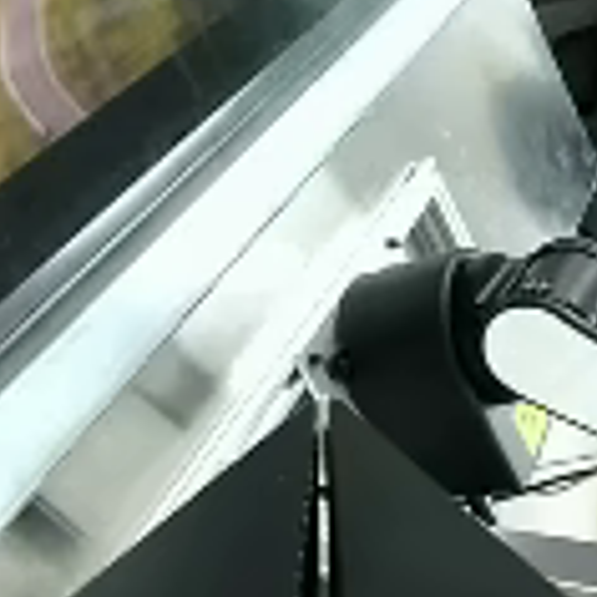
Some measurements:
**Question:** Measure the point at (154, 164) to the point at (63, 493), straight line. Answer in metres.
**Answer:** Best guess: 0.194 metres.

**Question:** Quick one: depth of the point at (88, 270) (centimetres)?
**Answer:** Maybe 59.2 centimetres.

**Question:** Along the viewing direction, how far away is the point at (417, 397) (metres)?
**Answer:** That's 0.667 metres.

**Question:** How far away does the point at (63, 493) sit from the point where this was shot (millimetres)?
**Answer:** 538 millimetres.

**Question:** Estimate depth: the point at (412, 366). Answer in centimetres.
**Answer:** Roughly 66.2 centimetres from the viewpoint.

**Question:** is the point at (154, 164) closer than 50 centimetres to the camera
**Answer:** no

